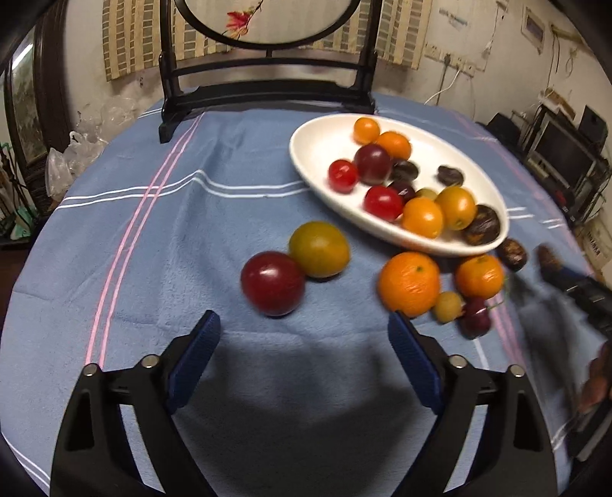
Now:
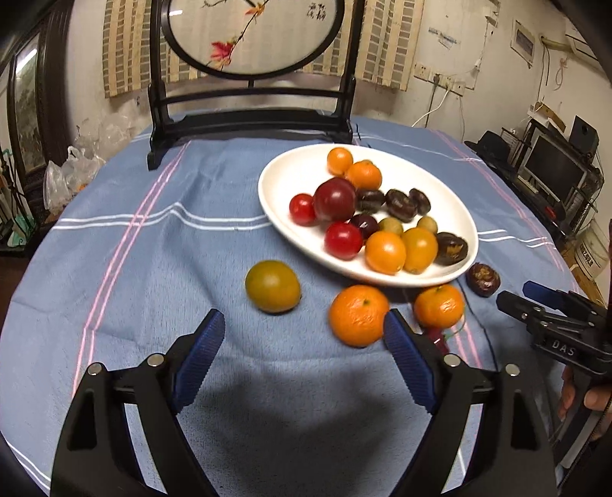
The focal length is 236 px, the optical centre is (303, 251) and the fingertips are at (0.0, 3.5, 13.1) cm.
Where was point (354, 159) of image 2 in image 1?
[381, 129]
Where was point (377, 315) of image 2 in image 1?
[430, 283]
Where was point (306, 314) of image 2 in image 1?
[352, 284]
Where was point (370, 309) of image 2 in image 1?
[424, 276]
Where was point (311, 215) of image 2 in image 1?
[350, 180]
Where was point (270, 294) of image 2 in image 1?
[319, 256]
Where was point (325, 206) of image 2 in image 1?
[366, 170]
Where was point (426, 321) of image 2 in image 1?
[469, 291]
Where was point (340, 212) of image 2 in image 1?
[379, 177]
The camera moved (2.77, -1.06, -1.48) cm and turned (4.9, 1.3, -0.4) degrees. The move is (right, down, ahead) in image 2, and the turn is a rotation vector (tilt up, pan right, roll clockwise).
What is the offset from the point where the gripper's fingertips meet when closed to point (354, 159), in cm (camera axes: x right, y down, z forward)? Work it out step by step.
Same point in image 1: (381, 129)
Lens distortion: too large to triangulate
Estimated depth ~ 32.1 cm
Right of the camera ~ 7.5 cm
Down from the camera ~ -13.5 cm
From the fingertips = (right, down, depth) - fingertips = (7.5, -13.5, 32.1) - (0.0, 3.5, 13.1) = (7.5, -17.0, 19.0) cm
Is that point where the fingertips would close? no
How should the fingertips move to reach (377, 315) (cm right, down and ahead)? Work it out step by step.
Same point in image 1: (430, 283)
Lens distortion: too large to triangulate
Estimated depth ~ 14.5 cm
Right of the camera ~ 4.8 cm
Down from the camera ~ 4.3 cm
From the fingertips = (right, down, depth) - fingertips = (4.8, 4.3, 14.5) - (0.0, 3.5, 13.1) = (4.8, 0.8, 1.4) cm
Is that point where the fingertips would close? maybe
